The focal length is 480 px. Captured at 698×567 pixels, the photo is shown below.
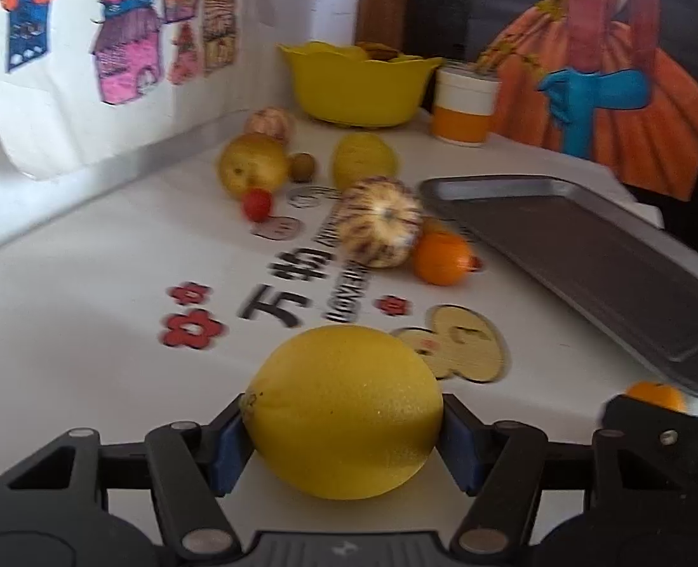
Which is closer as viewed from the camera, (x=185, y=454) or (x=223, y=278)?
(x=185, y=454)

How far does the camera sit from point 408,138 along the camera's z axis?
22.42 inches

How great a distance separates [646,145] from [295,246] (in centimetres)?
90.1

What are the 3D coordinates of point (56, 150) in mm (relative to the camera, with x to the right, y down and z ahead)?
(-179, -83, 240)

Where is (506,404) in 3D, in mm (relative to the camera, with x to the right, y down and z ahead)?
(68, 52, 192)

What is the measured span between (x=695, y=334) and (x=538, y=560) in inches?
11.02

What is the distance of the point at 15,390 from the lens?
14.7cm

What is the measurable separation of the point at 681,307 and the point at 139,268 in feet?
1.164

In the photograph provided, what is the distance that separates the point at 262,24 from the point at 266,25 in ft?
0.037

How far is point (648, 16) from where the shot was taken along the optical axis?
27.25 inches

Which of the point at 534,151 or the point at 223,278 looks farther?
the point at 534,151

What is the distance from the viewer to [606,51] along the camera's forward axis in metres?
0.756

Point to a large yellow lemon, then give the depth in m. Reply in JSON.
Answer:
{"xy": [342, 413], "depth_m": 0.118}

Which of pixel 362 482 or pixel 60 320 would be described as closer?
pixel 362 482

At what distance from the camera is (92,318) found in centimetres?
19.9

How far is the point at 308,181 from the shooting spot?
39.8 centimetres

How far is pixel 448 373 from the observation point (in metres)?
0.206

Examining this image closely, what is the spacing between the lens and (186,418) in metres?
0.165
